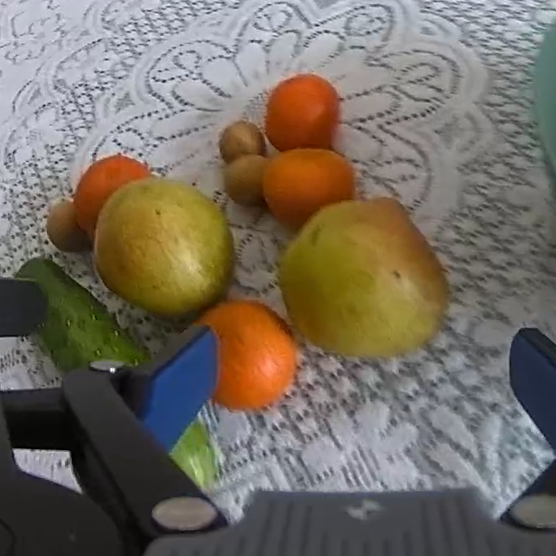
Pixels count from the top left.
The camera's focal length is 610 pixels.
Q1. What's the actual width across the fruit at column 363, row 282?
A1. Approximately 6.2 cm

